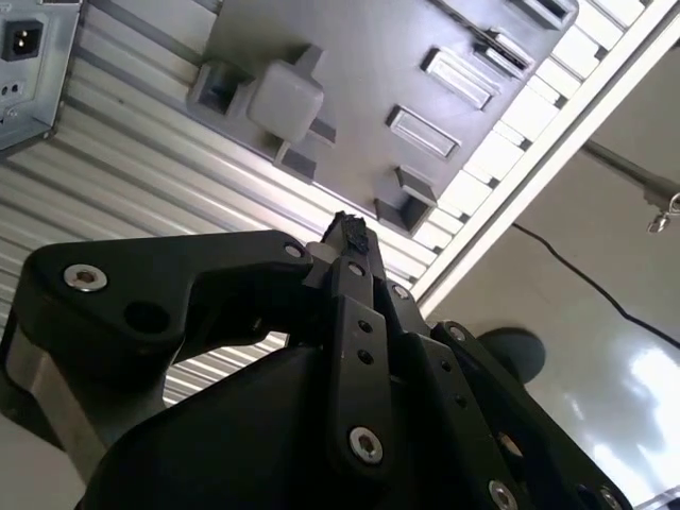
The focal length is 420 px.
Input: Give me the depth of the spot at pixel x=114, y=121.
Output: Approx. 0.335 m.
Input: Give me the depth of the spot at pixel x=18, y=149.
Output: Approx. 0.300 m.
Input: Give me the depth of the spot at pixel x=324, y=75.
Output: Approx. 0.310 m.
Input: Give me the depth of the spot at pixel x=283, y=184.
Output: Approx. 0.364 m.
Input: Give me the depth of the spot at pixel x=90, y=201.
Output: Approx. 0.370 m.
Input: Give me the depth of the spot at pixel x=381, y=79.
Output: Approx. 0.311 m.
